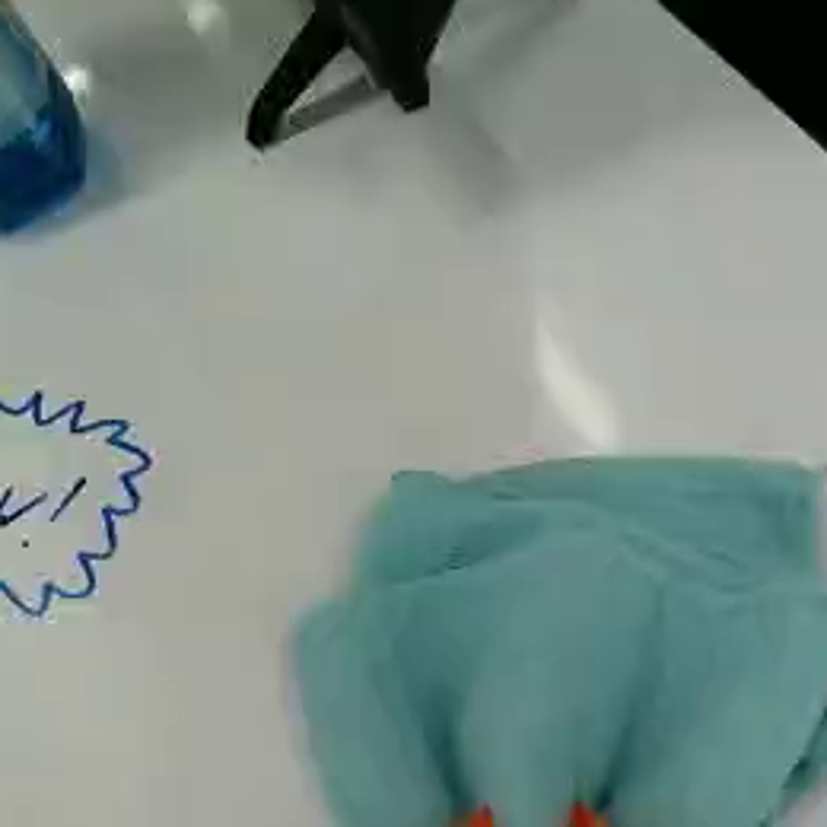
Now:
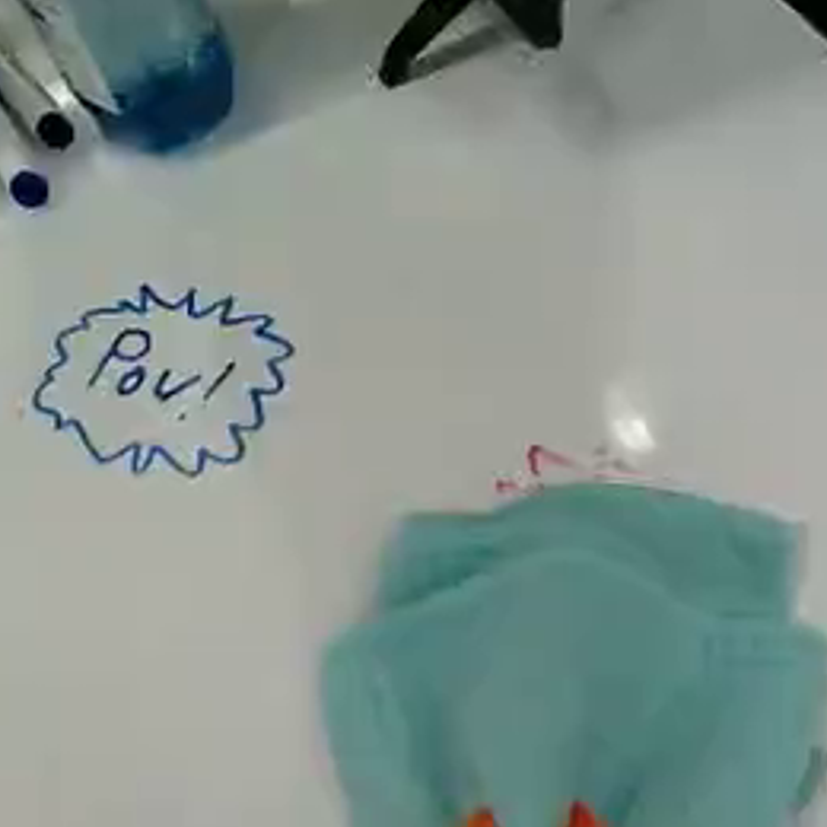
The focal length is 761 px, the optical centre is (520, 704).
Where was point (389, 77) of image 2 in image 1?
[258, 137]
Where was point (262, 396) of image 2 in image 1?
[115, 516]
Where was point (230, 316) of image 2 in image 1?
[80, 422]
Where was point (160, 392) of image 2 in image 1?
[1, 516]
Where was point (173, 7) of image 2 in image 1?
[2, 74]
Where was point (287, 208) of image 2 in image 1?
[146, 292]
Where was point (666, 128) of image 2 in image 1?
[567, 186]
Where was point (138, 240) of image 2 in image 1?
out of view
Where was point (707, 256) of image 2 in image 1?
[616, 334]
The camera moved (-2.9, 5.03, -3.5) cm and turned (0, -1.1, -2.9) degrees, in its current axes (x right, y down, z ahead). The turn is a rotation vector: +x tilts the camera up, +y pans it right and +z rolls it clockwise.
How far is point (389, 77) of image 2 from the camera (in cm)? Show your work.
Same point in image 1: (258, 137)
Lens distortion: small
Corrected for the turn = (258, 137) rotated by (0, 1.1, 2.9) degrees = (303, 128)
Shift in x = 303 - 389 = -86 px
Pixels from centre = 303 - 520 = -217 px
Depth = (focal length × move right - pixels from centre × move ahead) / shift = (761 × (-2.9) - (-217) × (-3.5)) / (-86) = (-2206.9 - 759.5) / (-86) = -2966.4 / (-86) = 34.5 cm
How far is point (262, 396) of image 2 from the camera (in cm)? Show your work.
Same point in image 1: (115, 516)
Lens distortion: small
Corrected for the turn = (115, 516) rotated by (0, 1.1, 2.9) degrees = (143, 498)
Shift in x = 143 - 262 = -119 px
Pixels from centre = 143 - 520 = -377 px
Depth = (focal length × move right - pixels from centre × move ahead) / shift = (761 × (-2.9) - (-377) × (-3.5)) / (-119) = (-2206.9 - 1319.5) / (-119) = -3526.4 / (-119) = 29.6 cm
